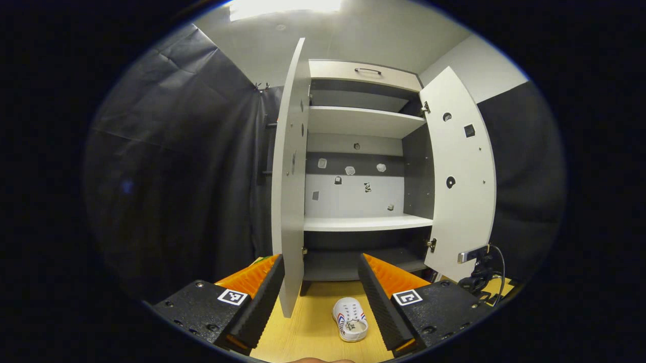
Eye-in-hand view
Question: Need depth of the point at (x=370, y=88) from the camera. (Unit: inches)
Answer: 22.4 inches

Question: Which one is more in the foreground, the point at (x=222, y=216) or the point at (x=197, y=153)?
Answer: The point at (x=197, y=153)

Question: Does the point at (x=416, y=197) fall at a range of less than 10 inches from the camera? Return a boolean.
Answer: False

Question: How far away from the viewer does the point at (x=444, y=163) sit in inches?
Answer: 16.7 inches

Question: Ranking the point at (x=406, y=225) and the point at (x=419, y=183) by distance from the camera, which comes out farther?
Answer: The point at (x=419, y=183)

